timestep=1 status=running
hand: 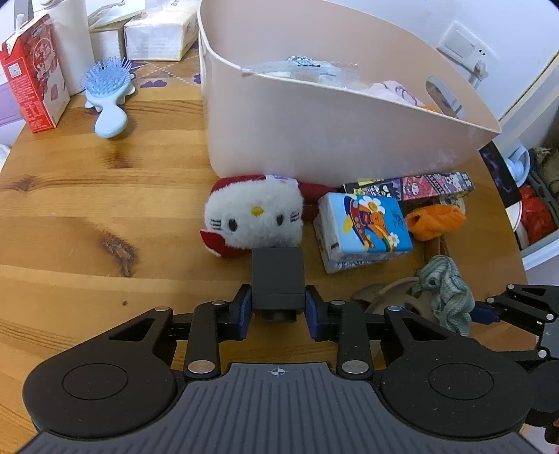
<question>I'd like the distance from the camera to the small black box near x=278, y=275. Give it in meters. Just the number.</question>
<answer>0.136</answer>
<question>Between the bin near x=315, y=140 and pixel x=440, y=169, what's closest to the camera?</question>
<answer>bin near x=315, y=140</answer>
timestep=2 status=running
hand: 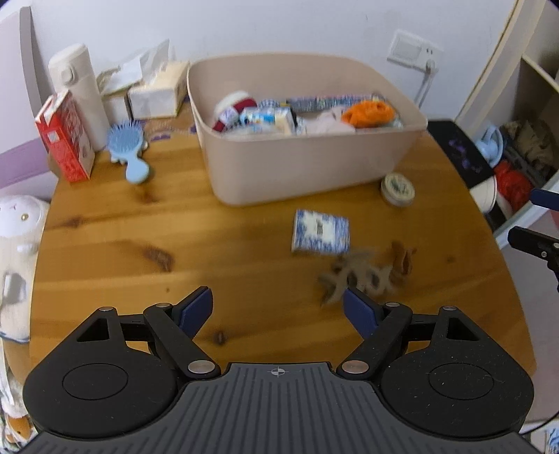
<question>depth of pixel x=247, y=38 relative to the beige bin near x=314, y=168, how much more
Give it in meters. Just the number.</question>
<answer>0.132</answer>
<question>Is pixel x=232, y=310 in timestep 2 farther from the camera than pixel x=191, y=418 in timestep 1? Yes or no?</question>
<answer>yes</answer>
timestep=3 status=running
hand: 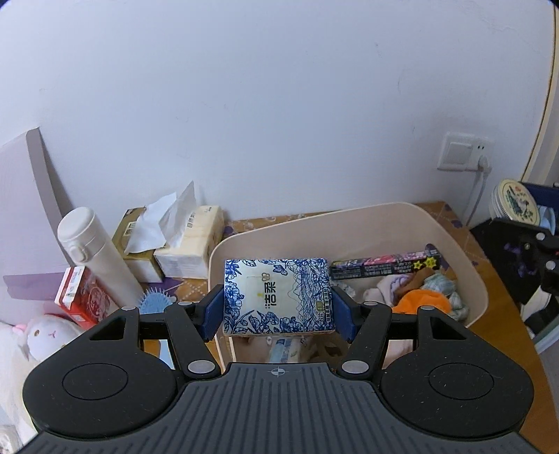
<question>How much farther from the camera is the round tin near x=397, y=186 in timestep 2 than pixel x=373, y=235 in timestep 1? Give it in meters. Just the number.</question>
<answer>0.172</answer>
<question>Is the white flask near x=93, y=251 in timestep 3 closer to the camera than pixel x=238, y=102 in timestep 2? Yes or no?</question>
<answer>yes</answer>
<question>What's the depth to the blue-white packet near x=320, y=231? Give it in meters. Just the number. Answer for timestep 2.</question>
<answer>0.290</answer>
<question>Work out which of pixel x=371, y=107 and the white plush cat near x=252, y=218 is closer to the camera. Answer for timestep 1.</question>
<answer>pixel x=371, y=107</answer>
